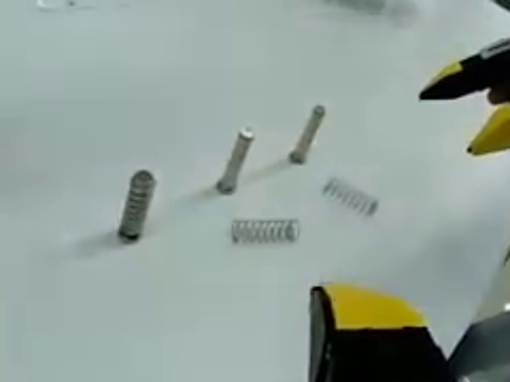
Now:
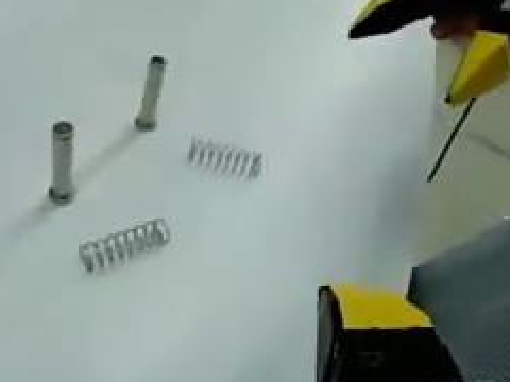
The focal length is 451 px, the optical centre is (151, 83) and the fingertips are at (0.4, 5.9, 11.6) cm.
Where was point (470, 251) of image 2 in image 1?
out of view
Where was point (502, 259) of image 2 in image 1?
out of view
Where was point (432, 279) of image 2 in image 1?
[479, 334]
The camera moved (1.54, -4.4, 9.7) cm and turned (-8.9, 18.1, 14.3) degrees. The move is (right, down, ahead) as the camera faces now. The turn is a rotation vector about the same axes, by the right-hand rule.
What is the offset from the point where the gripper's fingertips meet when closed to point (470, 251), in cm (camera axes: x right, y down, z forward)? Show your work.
Match in image 1: out of view, so can't triangulate
Depth ≈ 22.2 cm
Right of the camera ≈ 20.6 cm
Down from the camera ≈ 10.9 cm
From the fingertips = (right, down, depth) - fingertips = (20.6, 10.9, 22.2) - (0.4, 5.9, 11.6) = (20.2, 5.0, 10.6) cm
Would the fingertips close on that exact spot? no
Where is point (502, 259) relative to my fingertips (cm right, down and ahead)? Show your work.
Match in image 1: out of view, so can't triangulate
Depth ≈ 19.4 cm
Right of the camera ≈ 21.1 cm
Down from the camera ≈ 10.6 cm
From the fingertips = (right, down, depth) - fingertips = (21.1, 10.6, 19.4) - (0.4, 5.9, 11.6) = (20.7, 4.7, 7.8) cm
Would the fingertips close on that exact spot? no
